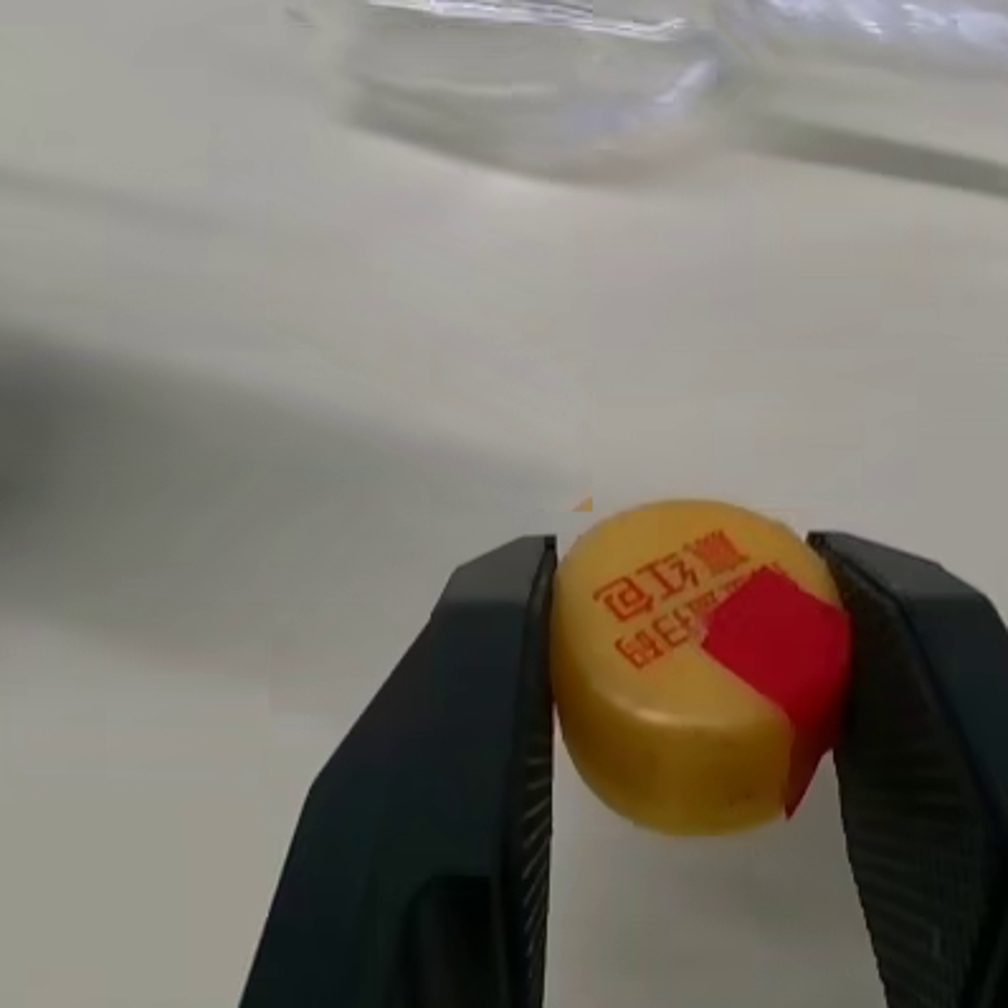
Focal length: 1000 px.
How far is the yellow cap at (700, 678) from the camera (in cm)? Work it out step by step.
Actual span ≈ 2.9 cm
Opposite edges: (700, 500), (700, 834)
Span in the image = 834 − 500 = 334 px
Depth = focal length × actual span / span in the image = 1000 × 2.9 / 334 = 8.7 cm
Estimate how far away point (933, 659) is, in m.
0.071
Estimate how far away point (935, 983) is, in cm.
6.8
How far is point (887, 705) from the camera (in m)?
0.076
